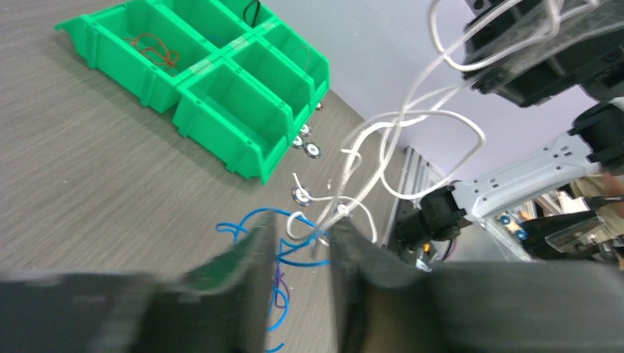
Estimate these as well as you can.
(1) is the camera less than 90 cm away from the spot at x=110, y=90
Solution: Yes
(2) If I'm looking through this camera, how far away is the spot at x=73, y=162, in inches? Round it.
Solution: The spot at x=73, y=162 sits about 15 in away.
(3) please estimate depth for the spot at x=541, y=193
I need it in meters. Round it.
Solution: It's 0.49 m away.
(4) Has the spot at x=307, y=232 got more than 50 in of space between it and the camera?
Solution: No
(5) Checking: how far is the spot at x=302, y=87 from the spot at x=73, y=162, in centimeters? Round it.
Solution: My estimate is 40 cm.
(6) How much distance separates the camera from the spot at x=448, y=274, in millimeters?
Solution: 34 mm.
